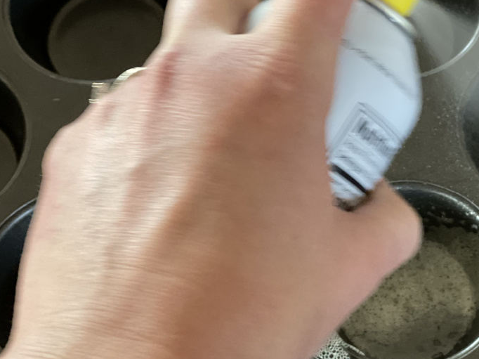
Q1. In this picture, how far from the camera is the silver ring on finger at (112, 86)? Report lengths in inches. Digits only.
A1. 12.4

